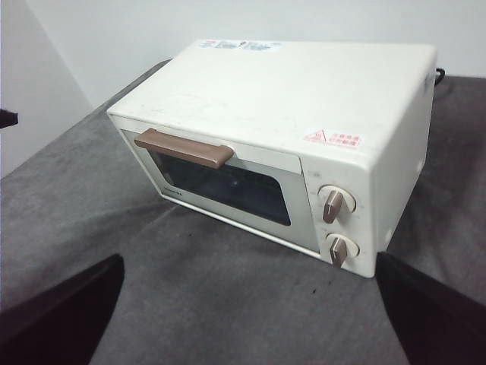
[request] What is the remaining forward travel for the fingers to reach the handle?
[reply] The handle is 246 mm ahead.
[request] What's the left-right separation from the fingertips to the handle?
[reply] Estimate: 49 mm left.
